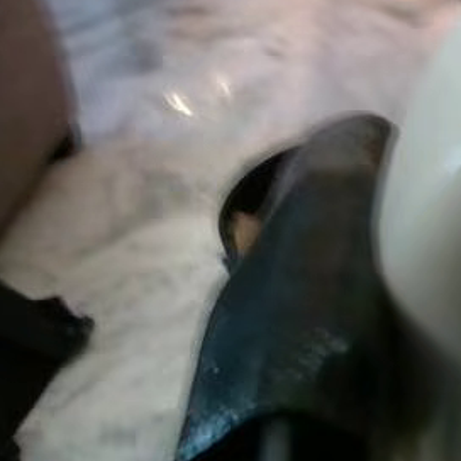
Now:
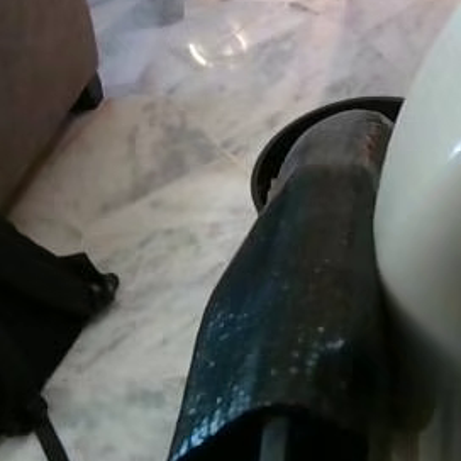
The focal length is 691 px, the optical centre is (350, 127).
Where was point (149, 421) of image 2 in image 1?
[123, 460]
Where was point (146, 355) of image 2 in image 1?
[120, 395]
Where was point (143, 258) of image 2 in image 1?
[119, 300]
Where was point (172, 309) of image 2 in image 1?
[146, 349]
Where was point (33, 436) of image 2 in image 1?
out of view
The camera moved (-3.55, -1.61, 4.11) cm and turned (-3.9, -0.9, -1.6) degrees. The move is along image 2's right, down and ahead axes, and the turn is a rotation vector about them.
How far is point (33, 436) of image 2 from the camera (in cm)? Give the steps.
Same point in image 1: out of view, so can't triangulate
Depth ≈ 96.8 cm
